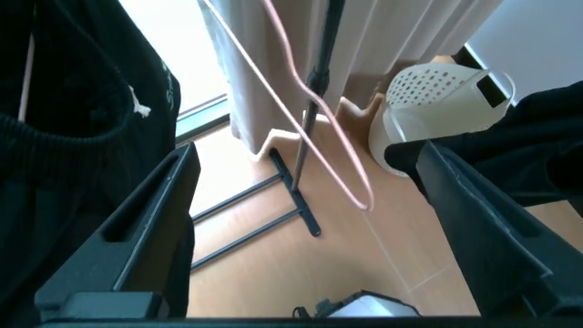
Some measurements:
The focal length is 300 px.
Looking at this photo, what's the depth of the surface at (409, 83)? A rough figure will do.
Looks like 1.2 meters.

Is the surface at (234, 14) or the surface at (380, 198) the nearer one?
The nearer one is the surface at (234, 14).

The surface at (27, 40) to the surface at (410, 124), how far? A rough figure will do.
Best guess: 1.4 meters.

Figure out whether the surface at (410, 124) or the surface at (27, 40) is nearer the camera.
I'd say the surface at (27, 40).

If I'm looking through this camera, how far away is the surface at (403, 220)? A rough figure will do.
It's about 1.2 meters away.

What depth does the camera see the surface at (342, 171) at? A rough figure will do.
1.3 meters, roughly.

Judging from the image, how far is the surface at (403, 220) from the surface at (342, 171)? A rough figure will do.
Roughly 0.3 meters in a straight line.

